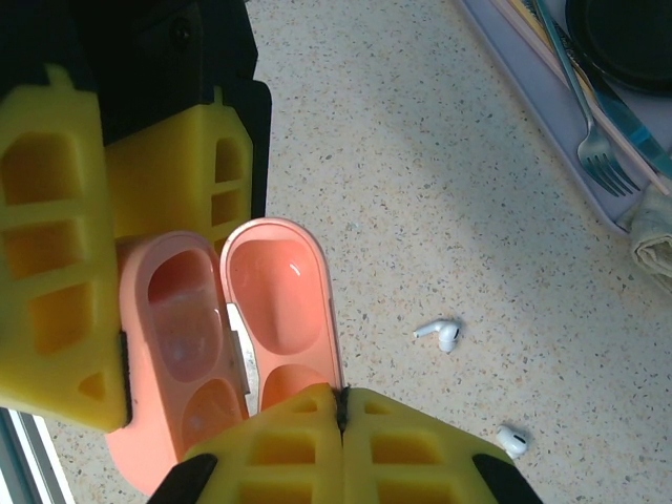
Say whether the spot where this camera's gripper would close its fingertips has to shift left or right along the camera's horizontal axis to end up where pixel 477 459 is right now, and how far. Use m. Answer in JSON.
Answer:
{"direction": "right", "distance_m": 0.019}

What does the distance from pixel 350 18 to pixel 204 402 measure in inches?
15.13

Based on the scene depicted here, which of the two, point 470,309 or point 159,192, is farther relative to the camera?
point 470,309

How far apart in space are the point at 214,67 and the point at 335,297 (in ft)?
0.818

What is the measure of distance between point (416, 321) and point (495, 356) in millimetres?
63

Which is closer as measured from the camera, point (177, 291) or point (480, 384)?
point (177, 291)

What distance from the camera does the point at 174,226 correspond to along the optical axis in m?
0.090

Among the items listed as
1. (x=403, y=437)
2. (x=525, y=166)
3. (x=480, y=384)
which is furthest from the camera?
(x=525, y=166)

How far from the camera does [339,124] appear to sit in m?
0.353

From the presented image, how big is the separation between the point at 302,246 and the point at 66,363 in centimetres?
4.4

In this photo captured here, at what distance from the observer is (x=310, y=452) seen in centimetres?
6.8

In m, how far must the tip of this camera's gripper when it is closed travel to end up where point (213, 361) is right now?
0.031

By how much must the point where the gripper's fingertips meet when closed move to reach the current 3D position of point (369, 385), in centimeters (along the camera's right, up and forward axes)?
(2.2, -6.2, 21.4)

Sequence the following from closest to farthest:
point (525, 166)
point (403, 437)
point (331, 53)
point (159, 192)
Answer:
point (403, 437) → point (159, 192) → point (525, 166) → point (331, 53)

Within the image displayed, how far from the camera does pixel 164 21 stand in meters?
0.081

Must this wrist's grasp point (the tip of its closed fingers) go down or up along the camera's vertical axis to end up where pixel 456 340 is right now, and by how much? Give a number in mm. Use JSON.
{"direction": "down", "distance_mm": 29}

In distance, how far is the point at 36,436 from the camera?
1.025 feet

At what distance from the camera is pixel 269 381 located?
0.291 feet

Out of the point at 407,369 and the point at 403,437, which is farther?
the point at 407,369

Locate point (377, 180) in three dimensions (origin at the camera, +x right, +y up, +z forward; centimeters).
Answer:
(3.3, 6.3, 34.1)

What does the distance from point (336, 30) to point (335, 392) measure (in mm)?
370

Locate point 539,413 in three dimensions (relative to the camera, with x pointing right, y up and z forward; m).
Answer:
(0.147, -0.114, 0.297)

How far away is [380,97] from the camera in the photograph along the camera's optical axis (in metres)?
0.357

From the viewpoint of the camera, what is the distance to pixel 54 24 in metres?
0.056

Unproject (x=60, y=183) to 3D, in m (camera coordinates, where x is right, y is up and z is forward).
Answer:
(-0.041, 0.011, 0.061)

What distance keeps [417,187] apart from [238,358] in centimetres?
27.5

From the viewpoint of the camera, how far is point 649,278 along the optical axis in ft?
1.026
